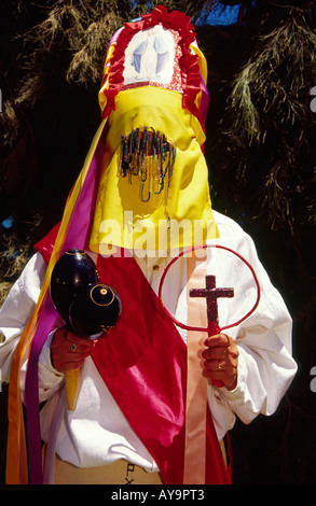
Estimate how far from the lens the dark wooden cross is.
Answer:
The estimated depth of the dark wooden cross from the camera is 164 cm.
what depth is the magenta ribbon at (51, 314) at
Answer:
The magenta ribbon at (51, 314) is at a depth of 170 cm.
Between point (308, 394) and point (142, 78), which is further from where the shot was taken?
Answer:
Of the pair point (142, 78) and point (308, 394), the one farther out is point (308, 394).
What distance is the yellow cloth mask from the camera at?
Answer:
The depth of the yellow cloth mask is 178 cm.
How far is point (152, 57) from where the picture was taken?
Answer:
The range from the camera to point (152, 57) is 188 cm.
